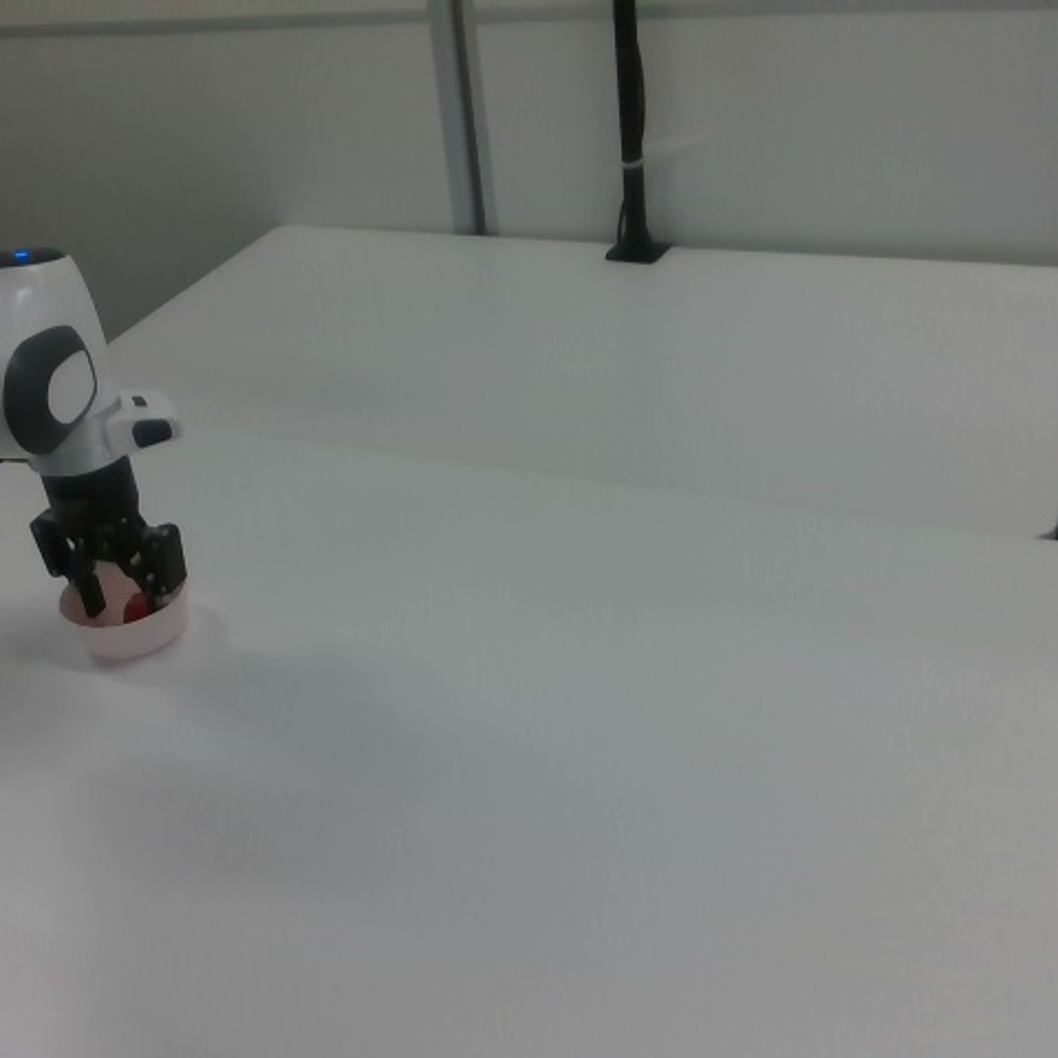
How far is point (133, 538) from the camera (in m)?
1.166
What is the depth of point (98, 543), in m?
1.185
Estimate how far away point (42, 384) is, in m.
0.986
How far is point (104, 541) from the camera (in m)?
1.168
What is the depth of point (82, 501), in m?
1.131
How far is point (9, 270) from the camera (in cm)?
102.2
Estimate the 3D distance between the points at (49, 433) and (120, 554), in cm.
19.5
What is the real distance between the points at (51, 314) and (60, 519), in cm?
19.9
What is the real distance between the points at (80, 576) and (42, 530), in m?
0.054
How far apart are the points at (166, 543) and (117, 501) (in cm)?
5.5
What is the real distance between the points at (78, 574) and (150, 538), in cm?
10.5
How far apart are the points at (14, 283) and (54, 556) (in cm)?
29.2
